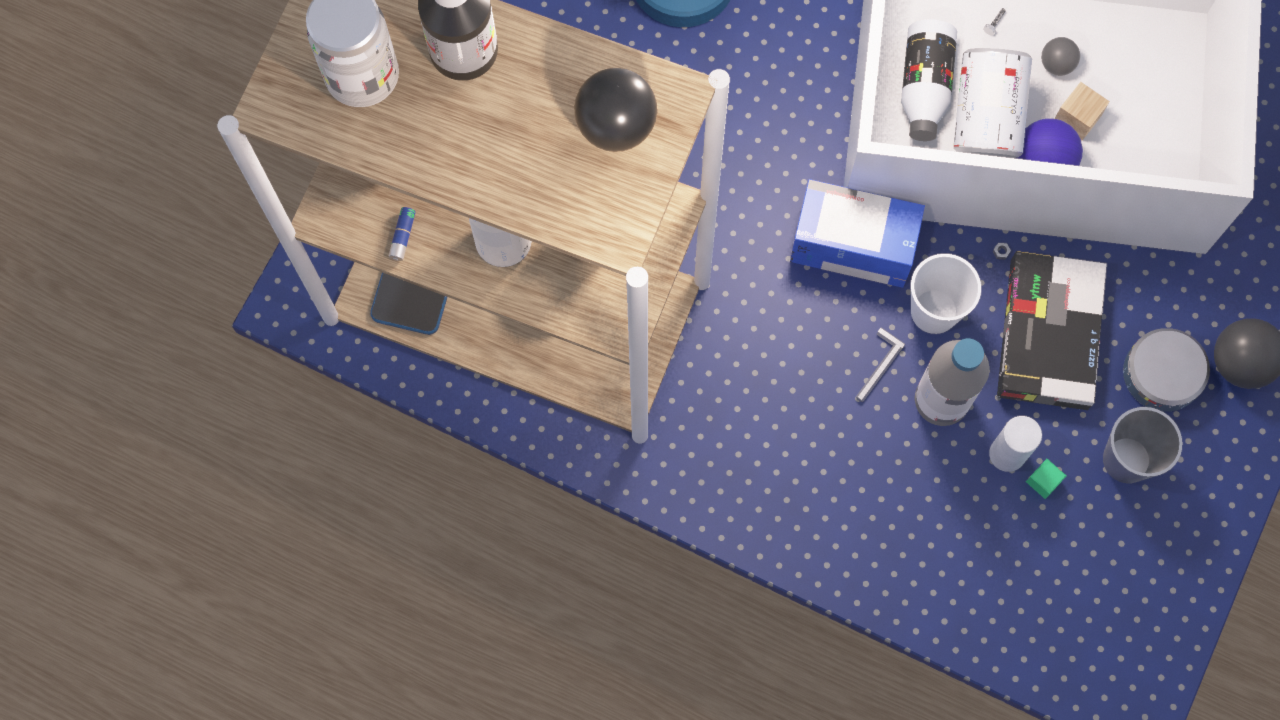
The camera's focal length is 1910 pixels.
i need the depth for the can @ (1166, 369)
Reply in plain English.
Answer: Along the camera's viewing axis, the can @ (1166, 369) is 2.0 meters out.
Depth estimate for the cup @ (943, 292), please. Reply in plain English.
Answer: The distance between the camera and the cup @ (943, 292) comes out to 2.1 meters.
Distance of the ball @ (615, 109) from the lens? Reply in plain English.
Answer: From the viewpoint of this photo, the ball @ (615, 109) is 1.5 meters away.
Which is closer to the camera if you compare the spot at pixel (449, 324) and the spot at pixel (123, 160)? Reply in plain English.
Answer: Of the spot at pixel (449, 324) and the spot at pixel (123, 160), the lower depth value goes to the spot at pixel (449, 324).
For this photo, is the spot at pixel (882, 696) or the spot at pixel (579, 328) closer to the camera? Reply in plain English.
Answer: Looking at the spot at pixel (882, 696) and the spot at pixel (579, 328), the camera sits closer to the spot at pixel (579, 328).
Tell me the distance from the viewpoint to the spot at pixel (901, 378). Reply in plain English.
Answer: Relative to the camera, the spot at pixel (901, 378) sits at a depth of 2.0 meters.
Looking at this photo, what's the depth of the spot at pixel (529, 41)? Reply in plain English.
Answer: The z-distance from the camera to the spot at pixel (529, 41) is 1.6 meters.
